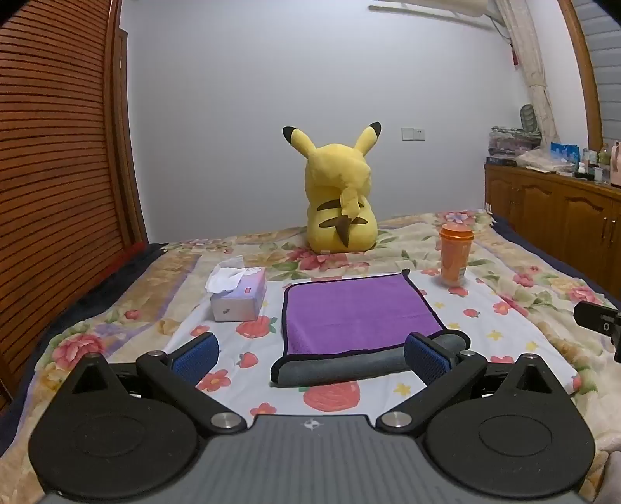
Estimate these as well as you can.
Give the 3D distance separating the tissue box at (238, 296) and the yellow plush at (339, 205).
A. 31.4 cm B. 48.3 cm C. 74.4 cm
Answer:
B. 48.3 cm
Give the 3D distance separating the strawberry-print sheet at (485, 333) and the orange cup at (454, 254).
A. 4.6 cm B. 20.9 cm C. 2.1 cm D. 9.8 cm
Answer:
B. 20.9 cm
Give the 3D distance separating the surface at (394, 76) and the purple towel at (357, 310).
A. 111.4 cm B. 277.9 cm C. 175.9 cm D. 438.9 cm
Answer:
C. 175.9 cm
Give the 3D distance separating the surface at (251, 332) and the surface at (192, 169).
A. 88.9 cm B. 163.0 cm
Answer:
B. 163.0 cm
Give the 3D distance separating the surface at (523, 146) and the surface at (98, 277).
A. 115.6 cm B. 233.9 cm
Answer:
B. 233.9 cm
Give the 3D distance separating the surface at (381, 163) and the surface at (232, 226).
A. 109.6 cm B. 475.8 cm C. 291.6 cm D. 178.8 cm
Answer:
A. 109.6 cm
